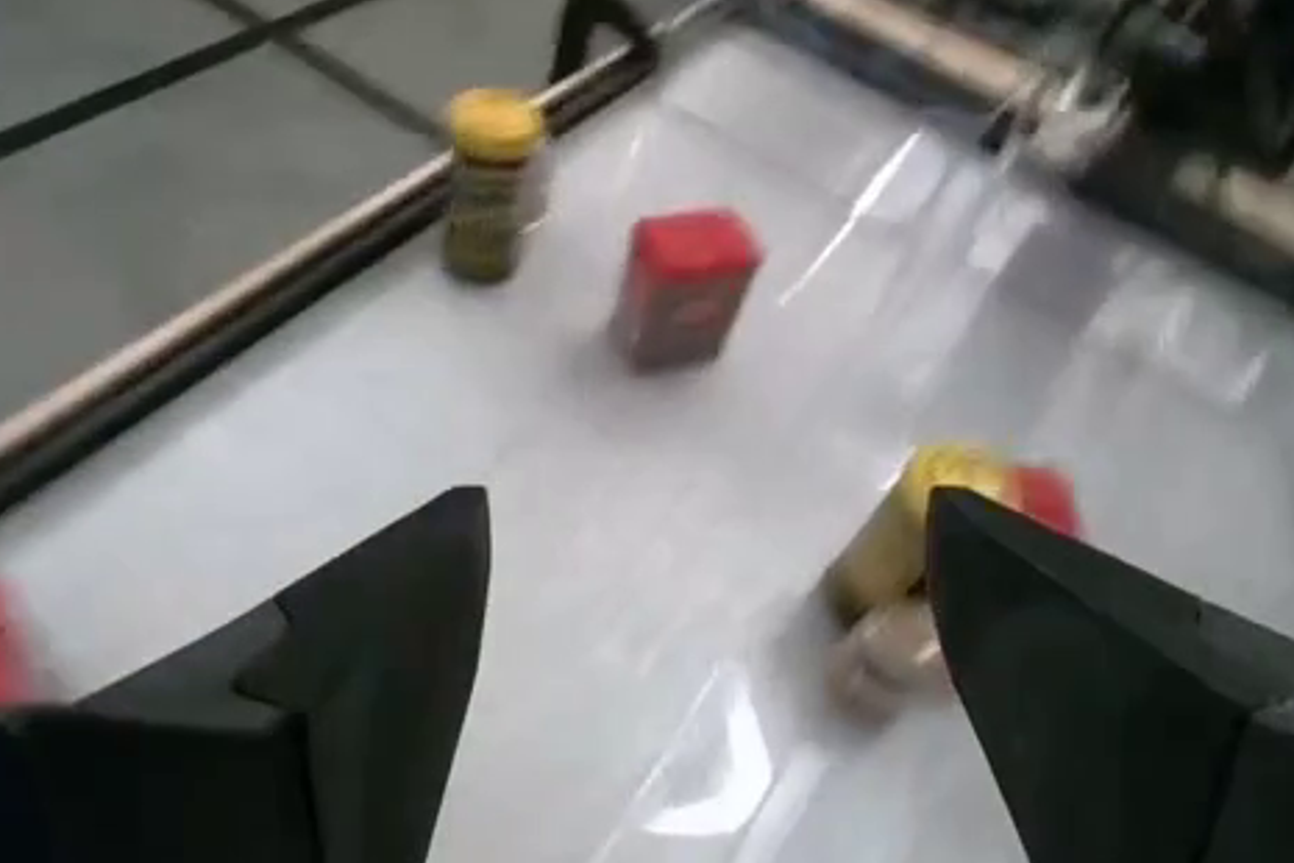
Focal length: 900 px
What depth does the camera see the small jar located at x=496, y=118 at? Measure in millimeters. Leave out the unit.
471
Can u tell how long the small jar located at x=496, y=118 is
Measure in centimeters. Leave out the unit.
11.2
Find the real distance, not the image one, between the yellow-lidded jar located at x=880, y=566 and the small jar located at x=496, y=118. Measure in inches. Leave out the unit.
11.5
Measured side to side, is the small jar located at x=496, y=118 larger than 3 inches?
no
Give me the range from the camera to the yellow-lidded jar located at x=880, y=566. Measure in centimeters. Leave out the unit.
40.2
